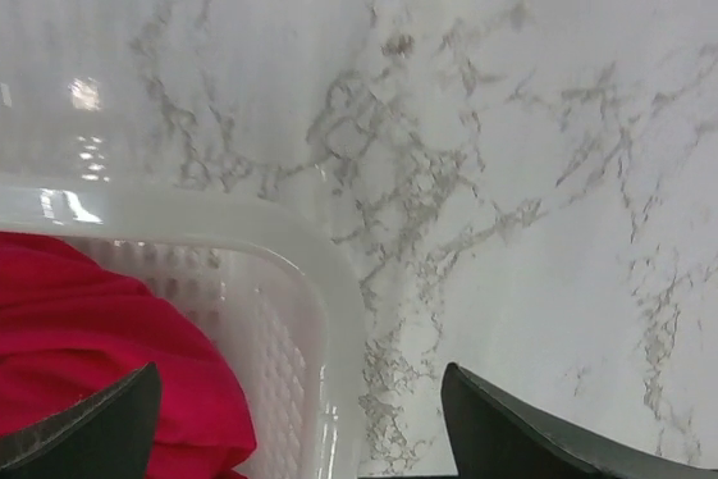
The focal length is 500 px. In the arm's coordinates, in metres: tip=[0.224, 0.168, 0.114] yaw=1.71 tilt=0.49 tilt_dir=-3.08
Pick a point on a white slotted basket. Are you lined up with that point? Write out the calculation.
White slotted basket: at (245, 268)
Spot straight below the gripper: (299, 376)
Error right in the image ≈ -0.023 m
Error up in the image ≈ 0.004 m
Image right, in the arm's axes = (cos(yaw), sin(yaw)) = (cos(1.71), sin(1.71)) = (-0.139, 0.990)
Image up, in the arm's axes = (-sin(yaw), cos(yaw)) = (-0.990, -0.139)
Move = error right × image right + error up × image up = -0.023 × (-0.139, 0.990) + 0.004 × (-0.990, -0.139) = (-0.001, -0.023) m
New position = tip + move = (0.224, 0.168) + (-0.001, -0.023) = (0.223, 0.145) m
Distance to move = √((-0.001)² + (-0.023)²) = 0.023 m
Lined up (within 0.02 m)? 0.023 ≥ 0.02, so no
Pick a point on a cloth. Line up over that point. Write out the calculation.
Cloth: at (17, 327)
Spot straight below the gripper: (299, 376)
Error right in the image ≈ -0.103 m
Error up in the image ≈ 0.001 m
Image right, in the arm's axes = (cos(yaw), sin(yaw)) = (cos(1.71), sin(1.71)) = (-0.139, 0.990)
Image up, in the arm's axes = (-sin(yaw), cos(yaw)) = (-0.990, -0.139)
Move = error right × image right + error up × image up = -0.103 × (-0.139, 0.990) + 0.001 × (-0.990, -0.139) = (0.013, -0.102) m
New position = tip + move = (0.224, 0.168) + (0.013, -0.102) = (0.237, 0.066) m
Distance to move = √(0.013² + (-0.102)²) = 0.103 m
Lined up before moving (within 0.02 m)? 0.103 ≥ 0.02, so no
